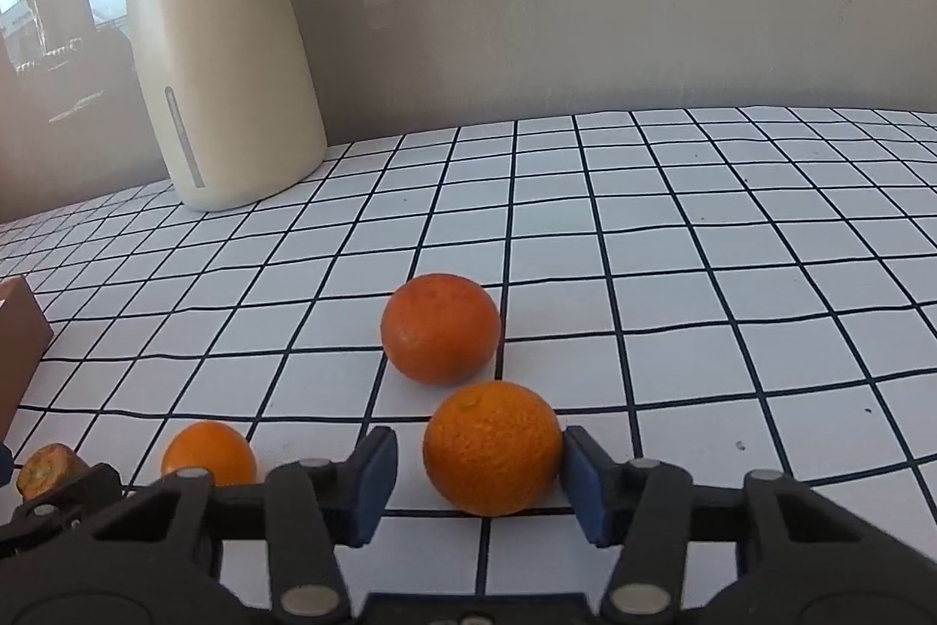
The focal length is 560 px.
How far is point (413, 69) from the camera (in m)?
0.452
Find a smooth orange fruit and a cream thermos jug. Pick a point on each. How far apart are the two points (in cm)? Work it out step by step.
Smooth orange fruit: pixel (493, 440), depth ≈ 14.3 cm
Cream thermos jug: pixel (217, 45), depth ≈ 32.4 cm
Gap in the image plane ≈ 28.0 cm
Depth gap = 32.4 - 14.3 = 18.1 cm
Straight-line distance = sqrt(gap in the image plane^2 + depth gap^2) = sqrt(28.0^2 + 18.1^2) = 33.3 cm
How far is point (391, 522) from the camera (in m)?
0.161
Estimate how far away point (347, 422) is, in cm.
19.9
